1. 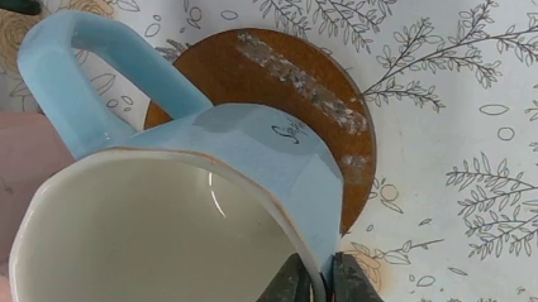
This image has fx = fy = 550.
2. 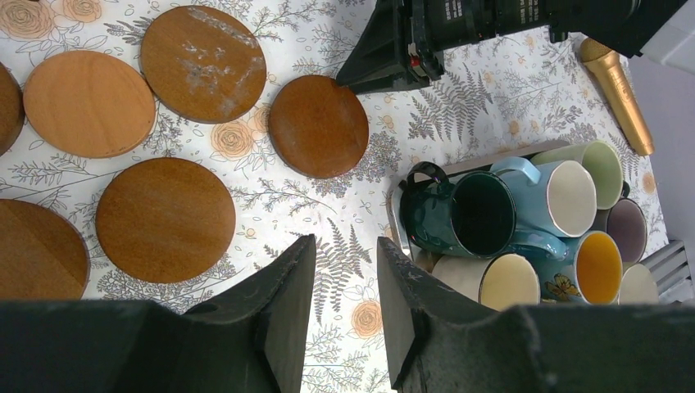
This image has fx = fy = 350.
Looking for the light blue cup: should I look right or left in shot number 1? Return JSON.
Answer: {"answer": "left"}
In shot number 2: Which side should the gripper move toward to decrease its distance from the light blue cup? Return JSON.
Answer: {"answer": "right"}
